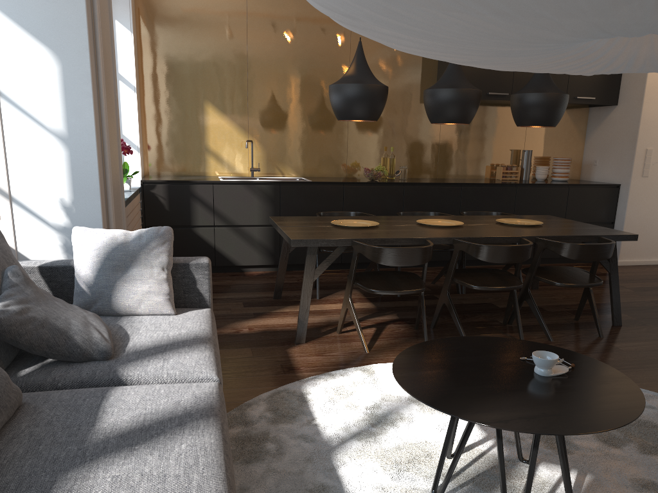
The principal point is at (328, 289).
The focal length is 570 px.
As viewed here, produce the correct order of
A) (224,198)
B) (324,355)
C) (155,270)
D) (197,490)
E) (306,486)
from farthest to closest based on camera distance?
(224,198) > (324,355) > (155,270) > (306,486) > (197,490)

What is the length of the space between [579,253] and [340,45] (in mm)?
3553

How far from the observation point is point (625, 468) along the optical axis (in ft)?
7.55

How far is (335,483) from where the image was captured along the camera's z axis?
215 cm

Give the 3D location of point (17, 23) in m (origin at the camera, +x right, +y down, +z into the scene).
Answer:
(-1.55, -1.32, 2.82)

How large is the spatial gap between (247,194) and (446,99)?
87.0 inches

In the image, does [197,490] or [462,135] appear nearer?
[197,490]

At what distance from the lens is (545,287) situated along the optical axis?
5270 mm

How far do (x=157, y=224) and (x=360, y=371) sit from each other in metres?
2.92

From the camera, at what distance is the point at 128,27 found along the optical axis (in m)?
5.02

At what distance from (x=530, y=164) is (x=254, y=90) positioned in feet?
10.6

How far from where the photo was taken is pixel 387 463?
7.53 feet

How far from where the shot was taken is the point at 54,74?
9.56 ft

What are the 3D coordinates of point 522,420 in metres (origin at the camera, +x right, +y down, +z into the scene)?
(0.58, 0.39, 1.69)

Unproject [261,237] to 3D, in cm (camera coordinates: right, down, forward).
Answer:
(-65, -50, 553)

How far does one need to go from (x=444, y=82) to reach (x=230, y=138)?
8.76ft

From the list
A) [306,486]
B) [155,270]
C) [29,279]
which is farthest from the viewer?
[155,270]

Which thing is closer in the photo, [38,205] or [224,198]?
[38,205]

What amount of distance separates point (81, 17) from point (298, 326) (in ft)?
6.82

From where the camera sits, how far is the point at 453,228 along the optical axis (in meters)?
4.09

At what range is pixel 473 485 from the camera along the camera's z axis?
2.16m

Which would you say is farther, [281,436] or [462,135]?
[462,135]

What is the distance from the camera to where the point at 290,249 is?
4.54 m
